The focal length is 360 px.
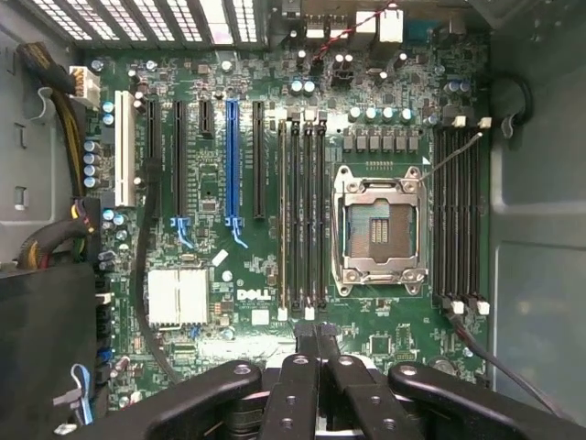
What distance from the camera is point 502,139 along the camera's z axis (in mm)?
286

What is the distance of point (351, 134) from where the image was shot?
0.289m

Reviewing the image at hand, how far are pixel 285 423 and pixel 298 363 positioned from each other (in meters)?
0.032

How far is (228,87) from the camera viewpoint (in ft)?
0.937

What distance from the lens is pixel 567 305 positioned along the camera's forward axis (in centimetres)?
22.0

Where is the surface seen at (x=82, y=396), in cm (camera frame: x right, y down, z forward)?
(-11.5, 9.5, 19.7)

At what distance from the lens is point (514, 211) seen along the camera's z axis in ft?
0.888

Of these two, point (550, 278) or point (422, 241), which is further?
point (422, 241)

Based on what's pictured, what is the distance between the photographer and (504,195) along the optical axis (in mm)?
283

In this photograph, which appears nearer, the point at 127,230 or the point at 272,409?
the point at 272,409

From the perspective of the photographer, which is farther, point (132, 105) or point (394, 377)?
point (132, 105)

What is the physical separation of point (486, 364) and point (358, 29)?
11.22 inches

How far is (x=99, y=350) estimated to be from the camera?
27.6 centimetres

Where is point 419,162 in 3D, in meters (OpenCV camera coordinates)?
(0.104, -0.050, 0.292)

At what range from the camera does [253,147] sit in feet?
0.926

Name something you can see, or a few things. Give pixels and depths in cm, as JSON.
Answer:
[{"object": "motherboard", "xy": [275, 211], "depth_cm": 28.8}]

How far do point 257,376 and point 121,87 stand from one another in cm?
26.8

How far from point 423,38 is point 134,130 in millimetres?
243
